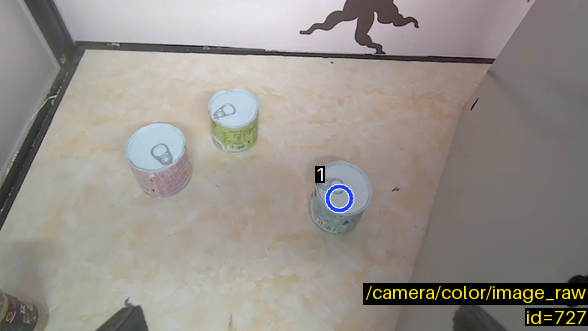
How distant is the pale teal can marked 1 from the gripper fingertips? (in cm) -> around 32.5 centimeters
